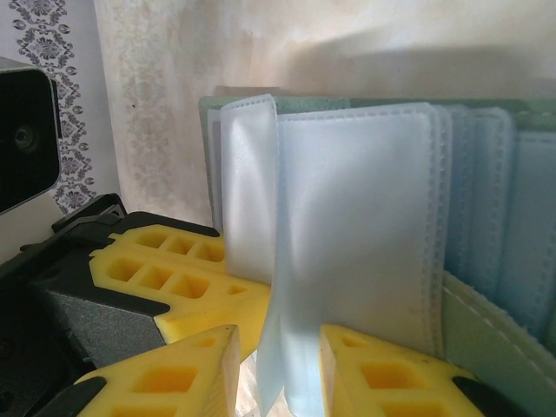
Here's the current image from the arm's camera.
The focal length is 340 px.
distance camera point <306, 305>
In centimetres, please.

Its depth is about 10 cm.

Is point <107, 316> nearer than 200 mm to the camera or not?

Yes

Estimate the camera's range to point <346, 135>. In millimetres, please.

72 mm, roughly.

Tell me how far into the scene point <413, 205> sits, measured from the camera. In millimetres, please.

It's roughly 67 mm from the lens.

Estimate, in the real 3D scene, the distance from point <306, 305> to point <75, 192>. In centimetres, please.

It comes to 60 cm.

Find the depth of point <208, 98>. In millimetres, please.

Estimated at 173 mm.

